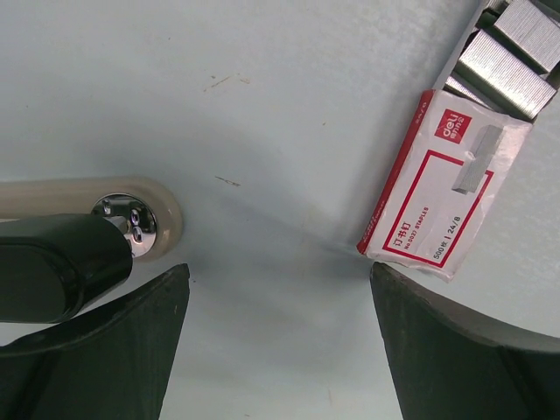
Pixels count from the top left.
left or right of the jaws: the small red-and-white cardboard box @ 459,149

right

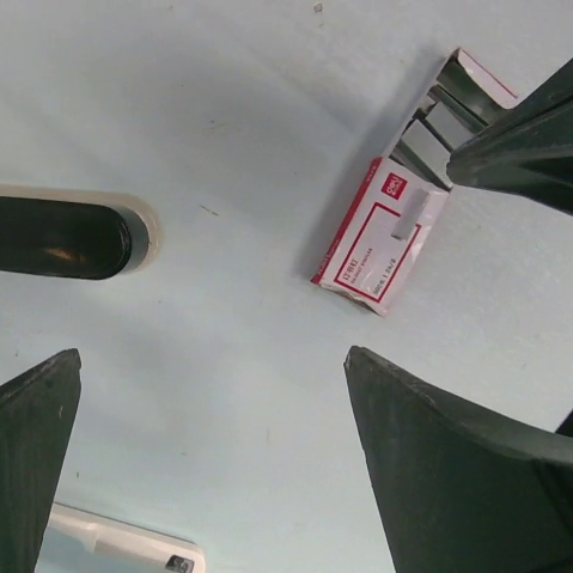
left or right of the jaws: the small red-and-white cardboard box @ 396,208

right

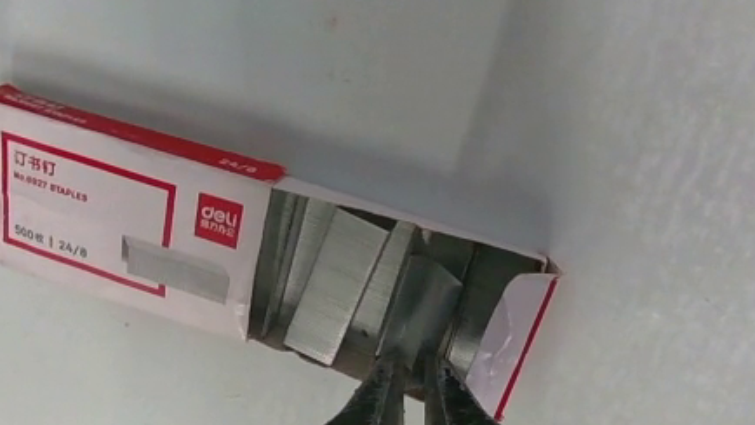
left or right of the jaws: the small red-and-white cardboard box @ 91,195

left

